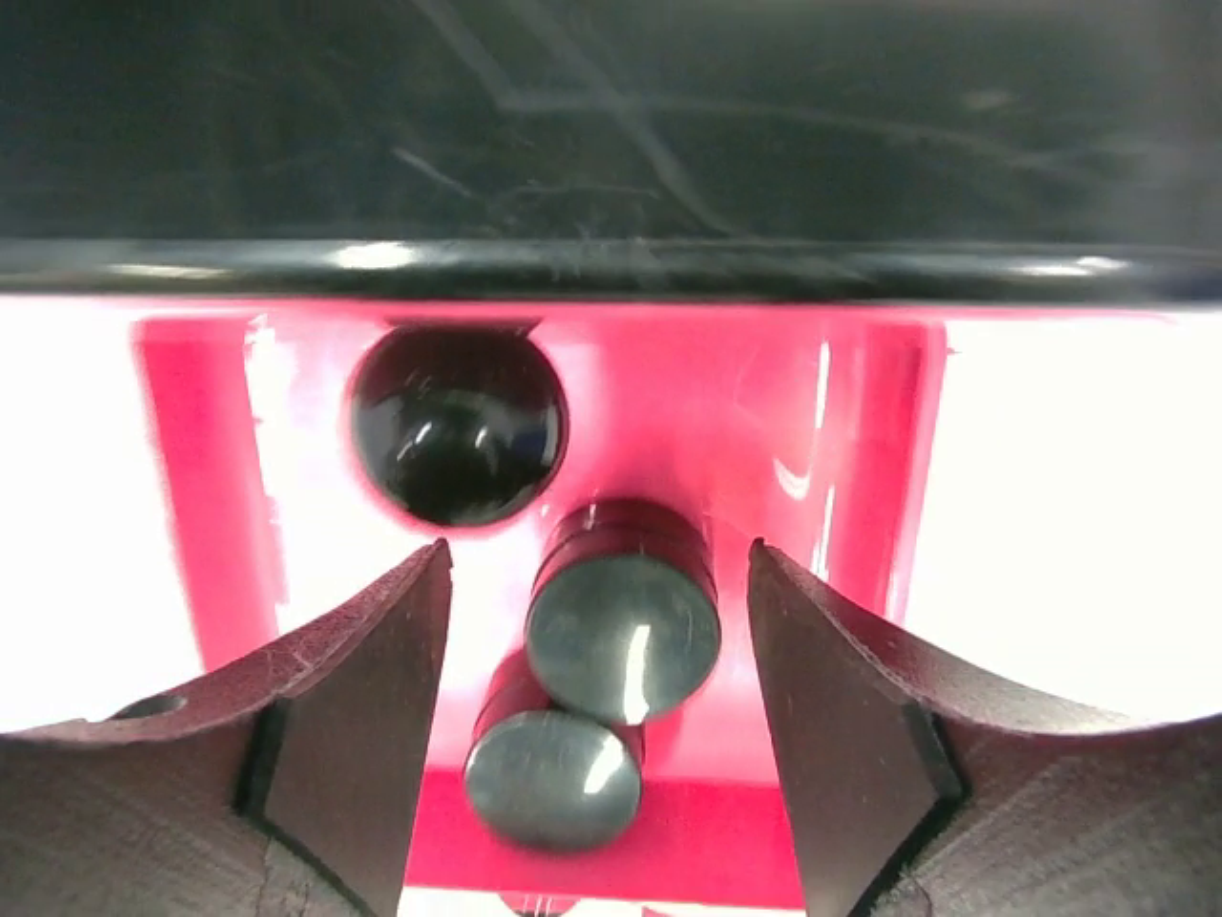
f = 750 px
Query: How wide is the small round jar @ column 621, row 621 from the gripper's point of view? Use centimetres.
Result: 4.2 cm
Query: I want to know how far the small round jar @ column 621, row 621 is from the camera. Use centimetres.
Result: 16.7 cm
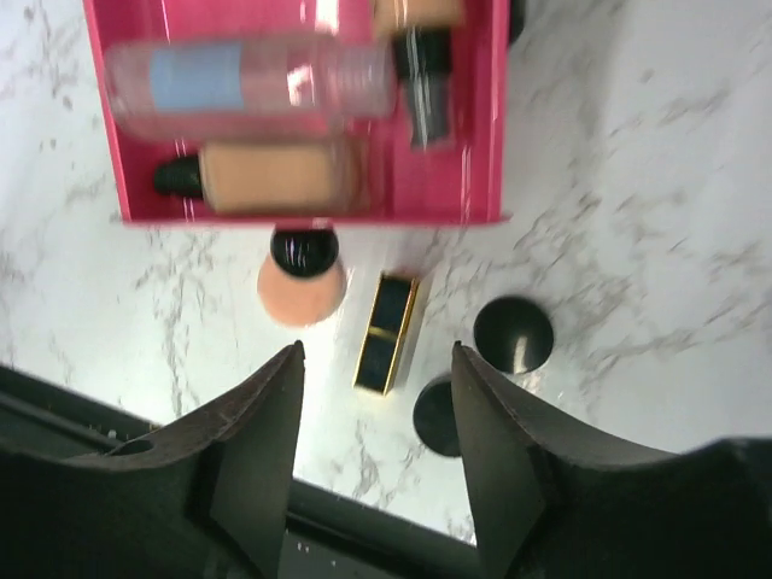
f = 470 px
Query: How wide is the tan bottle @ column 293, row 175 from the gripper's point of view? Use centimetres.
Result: 2.8 cm
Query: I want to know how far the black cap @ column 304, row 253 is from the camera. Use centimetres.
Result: 20.6 cm
